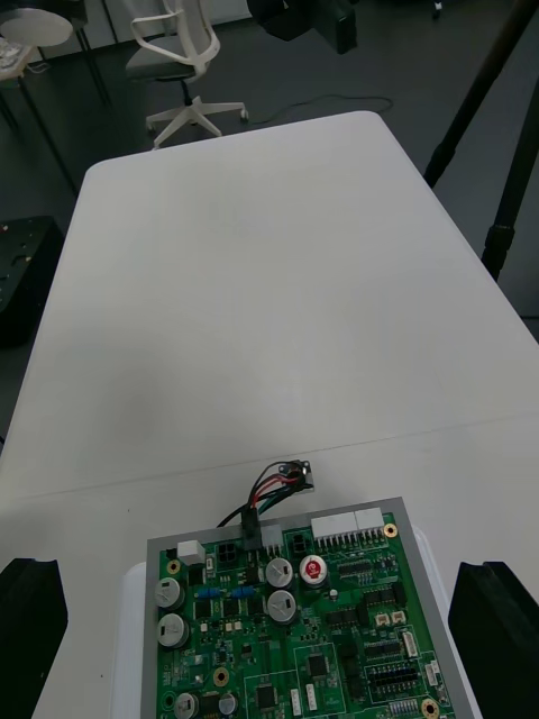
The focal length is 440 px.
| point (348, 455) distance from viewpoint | 0.511 meters |
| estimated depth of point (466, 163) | 2.288 meters |
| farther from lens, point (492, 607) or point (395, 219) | point (395, 219) |
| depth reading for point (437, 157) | 1.169 meters |
